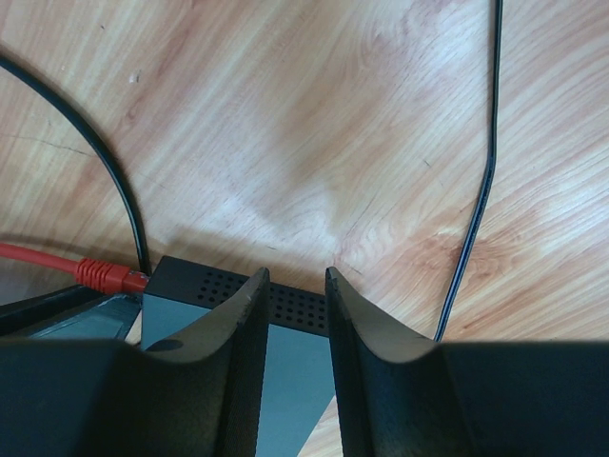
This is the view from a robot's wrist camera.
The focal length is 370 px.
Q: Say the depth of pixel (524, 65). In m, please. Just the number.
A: 0.118
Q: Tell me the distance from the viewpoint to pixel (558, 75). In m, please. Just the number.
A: 0.118
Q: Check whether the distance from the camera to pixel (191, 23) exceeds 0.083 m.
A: Yes.
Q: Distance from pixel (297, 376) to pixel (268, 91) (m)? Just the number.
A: 0.132
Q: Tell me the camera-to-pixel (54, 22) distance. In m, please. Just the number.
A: 0.119
